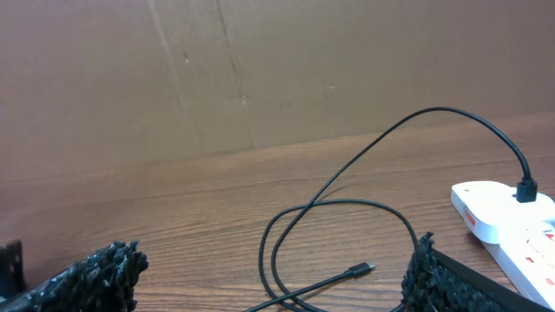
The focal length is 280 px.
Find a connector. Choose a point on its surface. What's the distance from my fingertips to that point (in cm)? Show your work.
Where the fingertips would meet: at (274, 258), depth ≈ 9.5 cm
Connector: at (526, 186), depth ≈ 25.6 cm
Forward = object depth - fingertip depth = 25.6 - 9.5 = 16.1 cm
Right of the fingertips ≈ 23.2 cm
Down from the fingertips ≈ -0.5 cm
Total distance = √(forward² + right² + down²) = √(16.1² + 23.2² + (-0.5)²) = 28.2 cm
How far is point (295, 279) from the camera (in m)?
0.307
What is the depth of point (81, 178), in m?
0.725
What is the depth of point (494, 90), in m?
0.532
